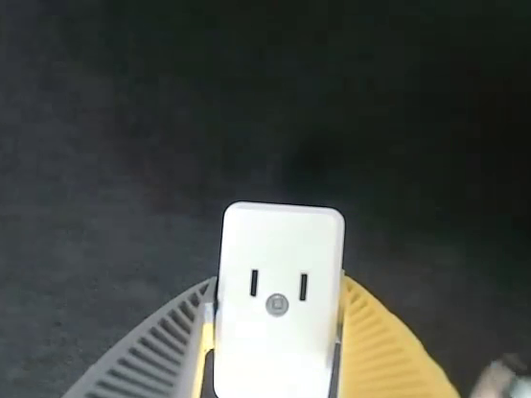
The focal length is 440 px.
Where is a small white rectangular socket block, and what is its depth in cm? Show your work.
Position in the image: (282, 249)
Endpoints: (217, 316), (336, 325)
Span in pixels = sqrt((336 - 217)**2 + (325 - 316)**2) = 119 px
Actual span ~ 3.2 cm
Distance = focal length * actual span / span in pixels = 440 * 3.2 / 119 = 11.8 cm
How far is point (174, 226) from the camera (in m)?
0.158
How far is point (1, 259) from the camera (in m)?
0.172
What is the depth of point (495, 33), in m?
0.124
